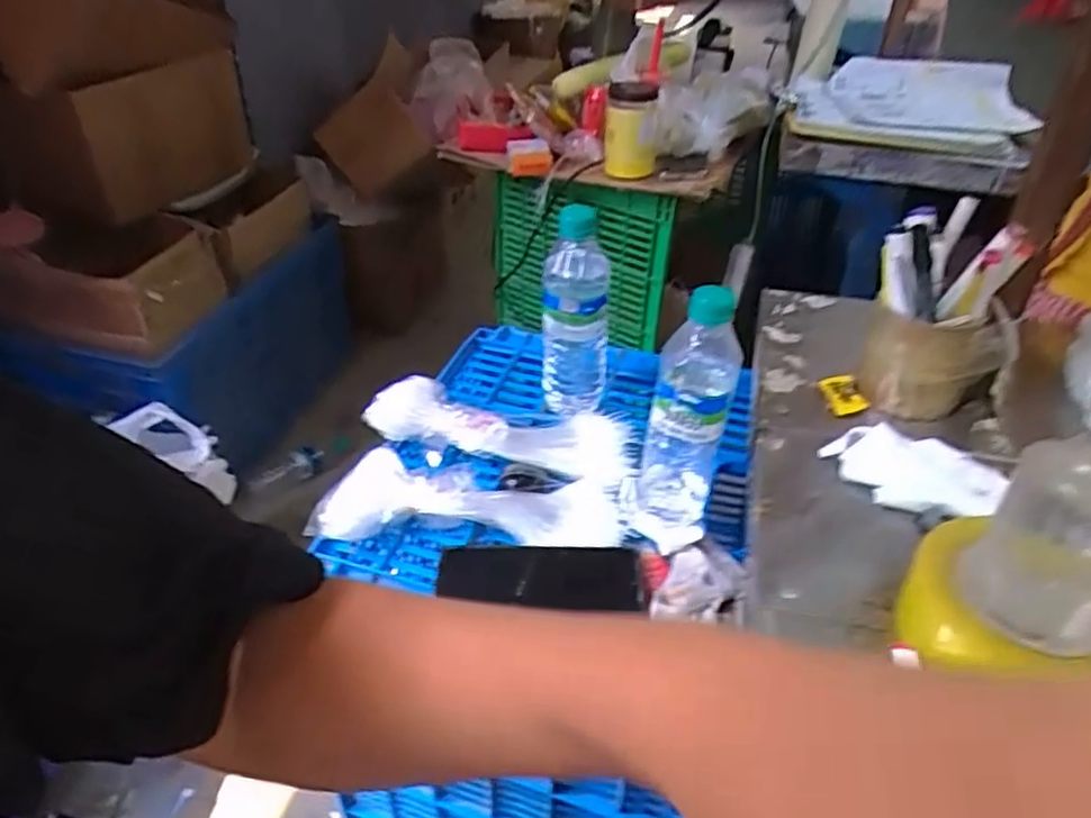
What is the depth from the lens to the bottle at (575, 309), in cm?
73.2
